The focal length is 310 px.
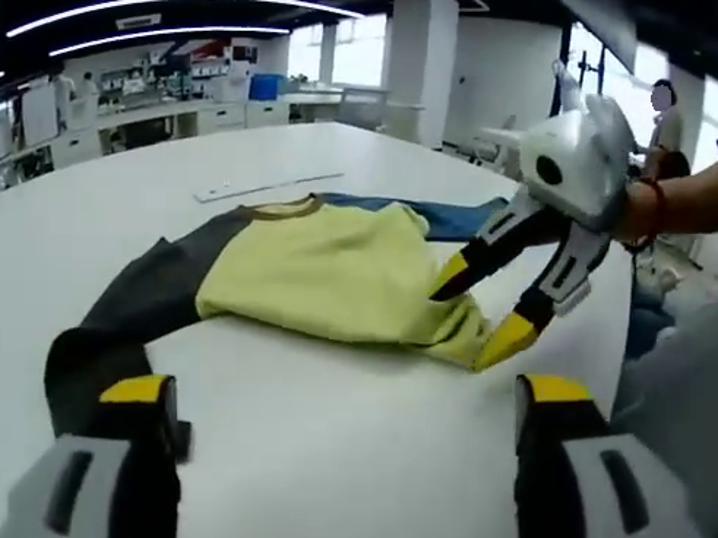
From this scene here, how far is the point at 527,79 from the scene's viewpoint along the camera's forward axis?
3546mm

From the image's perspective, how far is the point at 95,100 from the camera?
1327 millimetres

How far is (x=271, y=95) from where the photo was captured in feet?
7.544

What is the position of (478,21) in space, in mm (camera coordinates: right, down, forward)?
(2050, -3993, 3587)

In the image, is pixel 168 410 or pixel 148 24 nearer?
pixel 168 410

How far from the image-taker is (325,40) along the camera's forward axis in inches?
201.73

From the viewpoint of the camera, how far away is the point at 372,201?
1.621 feet

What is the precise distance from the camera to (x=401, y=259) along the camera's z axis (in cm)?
30.4

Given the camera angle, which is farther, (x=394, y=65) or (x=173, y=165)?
(x=394, y=65)

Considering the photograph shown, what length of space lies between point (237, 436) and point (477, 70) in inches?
215.12

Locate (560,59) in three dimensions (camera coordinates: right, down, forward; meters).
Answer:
(0.645, -0.636, 0.645)

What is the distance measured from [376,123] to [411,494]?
2.905 m

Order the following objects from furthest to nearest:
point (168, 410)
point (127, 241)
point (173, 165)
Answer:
point (173, 165), point (127, 241), point (168, 410)

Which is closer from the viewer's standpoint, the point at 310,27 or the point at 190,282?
the point at 190,282

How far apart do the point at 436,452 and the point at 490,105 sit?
5.225 m

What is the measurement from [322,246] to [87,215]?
432 mm

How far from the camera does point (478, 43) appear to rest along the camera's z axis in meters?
3.782

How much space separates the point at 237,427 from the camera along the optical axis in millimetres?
173

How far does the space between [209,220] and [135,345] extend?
0.227m

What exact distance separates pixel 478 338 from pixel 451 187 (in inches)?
18.02

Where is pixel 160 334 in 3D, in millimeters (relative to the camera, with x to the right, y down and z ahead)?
(-168, 58, 221)

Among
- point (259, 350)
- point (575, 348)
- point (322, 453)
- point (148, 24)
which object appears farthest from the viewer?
point (148, 24)

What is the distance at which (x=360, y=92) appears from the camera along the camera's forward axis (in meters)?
2.563
